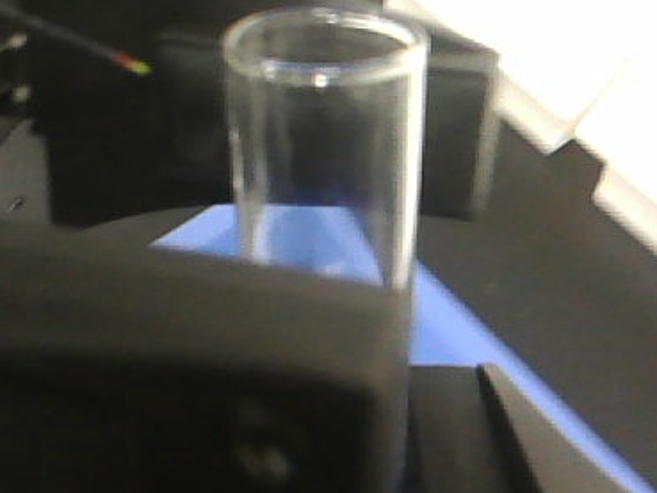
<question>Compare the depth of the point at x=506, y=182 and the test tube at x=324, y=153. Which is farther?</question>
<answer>The point at x=506, y=182</answer>
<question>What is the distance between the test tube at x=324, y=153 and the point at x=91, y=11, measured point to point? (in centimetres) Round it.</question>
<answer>Approx. 6cm</answer>
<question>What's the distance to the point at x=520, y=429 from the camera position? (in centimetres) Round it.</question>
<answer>Approx. 9cm</answer>
